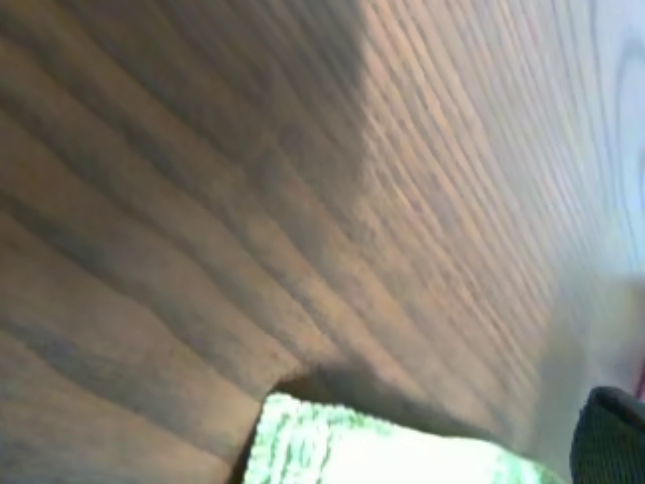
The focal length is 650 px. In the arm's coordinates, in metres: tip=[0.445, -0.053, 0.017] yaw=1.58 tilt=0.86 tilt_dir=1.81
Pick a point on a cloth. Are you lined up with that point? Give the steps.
Cloth: pixel (357, 479)
Where the gripper would land if lowered straight down: (119, 337)
Offset right in the image ≈ 0.073 m
Offset up in the image ≈ -0.073 m
Image right, in the arm's axes = (cos(yaw), sin(yaw)) = (cos(1.58), sin(1.58)) = (-0.009, 1.000)
Image up, in the arm's axes = (-sin(yaw), cos(yaw)) = (-1.000, -0.009)
Move = offset right · image right + offset up · image up = 0.073 · (-0.009, 1.000) + (-0.073) · (-1.000, -0.009) = (0.072, 0.074) m
Target = tip + move = (0.445, -0.053) + (0.072, 0.074) = (0.517, 0.021) m
Distance to move = √(0.072² + 0.074²) = 0.103 m
Lined up (within 0.02 m)? 0.103 ≥ 0.02, so no
